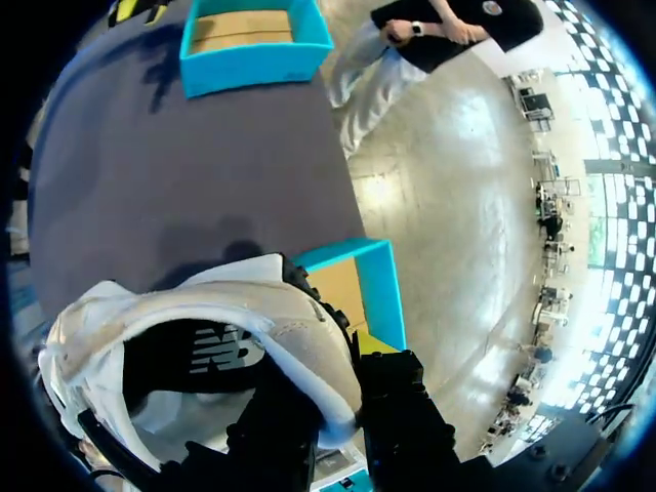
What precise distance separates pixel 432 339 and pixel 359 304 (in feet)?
6.27

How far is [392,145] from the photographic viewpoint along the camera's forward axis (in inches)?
60.95

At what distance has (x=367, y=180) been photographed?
146.5 cm

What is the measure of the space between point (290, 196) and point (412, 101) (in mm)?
1974

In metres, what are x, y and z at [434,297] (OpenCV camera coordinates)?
(0.893, 0.444, 1.939)

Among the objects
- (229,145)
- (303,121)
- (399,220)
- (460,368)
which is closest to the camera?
(229,145)

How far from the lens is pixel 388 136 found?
1529mm

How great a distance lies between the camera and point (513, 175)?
3.05 metres

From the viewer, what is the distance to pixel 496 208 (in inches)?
101.80

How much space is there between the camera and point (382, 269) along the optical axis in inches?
16.37

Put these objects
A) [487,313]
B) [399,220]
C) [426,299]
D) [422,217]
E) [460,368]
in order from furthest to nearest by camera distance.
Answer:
[487,313]
[460,368]
[426,299]
[422,217]
[399,220]

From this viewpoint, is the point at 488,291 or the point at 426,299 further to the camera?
the point at 488,291

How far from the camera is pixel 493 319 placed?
2.90 metres

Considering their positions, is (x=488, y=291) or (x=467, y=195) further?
(x=488, y=291)

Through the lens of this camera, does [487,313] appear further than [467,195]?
Yes

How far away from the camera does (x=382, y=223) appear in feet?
5.11

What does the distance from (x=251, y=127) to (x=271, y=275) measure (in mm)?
395

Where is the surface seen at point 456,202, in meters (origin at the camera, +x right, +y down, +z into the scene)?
(1.206, -0.525, 2.011)

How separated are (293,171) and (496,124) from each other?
4.35 m

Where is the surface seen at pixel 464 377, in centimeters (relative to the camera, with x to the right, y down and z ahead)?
(198.0, 203.0, 264.4)

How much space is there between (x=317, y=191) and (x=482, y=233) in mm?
2665

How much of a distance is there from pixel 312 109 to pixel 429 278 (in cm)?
179.3

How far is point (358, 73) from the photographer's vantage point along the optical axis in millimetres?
871
